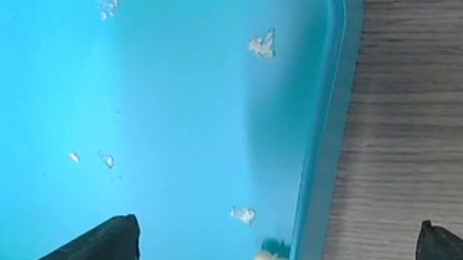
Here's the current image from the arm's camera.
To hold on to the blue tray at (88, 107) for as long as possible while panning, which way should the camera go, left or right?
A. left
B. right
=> A
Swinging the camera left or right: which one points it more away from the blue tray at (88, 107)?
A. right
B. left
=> A
